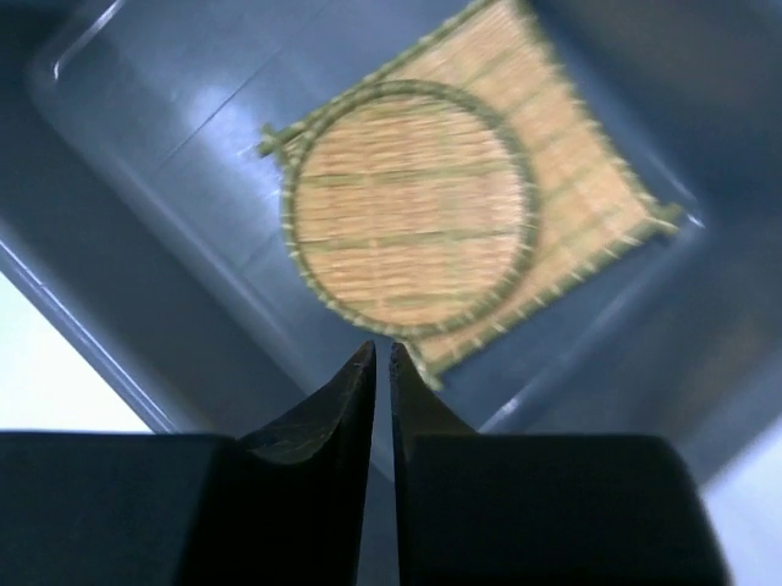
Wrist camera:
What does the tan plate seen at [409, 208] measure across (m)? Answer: 0.186 m
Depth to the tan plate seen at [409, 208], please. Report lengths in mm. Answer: 359 mm
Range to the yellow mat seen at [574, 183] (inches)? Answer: 14.0 in
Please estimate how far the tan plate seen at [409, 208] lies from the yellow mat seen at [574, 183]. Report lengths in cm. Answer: 12.4 cm
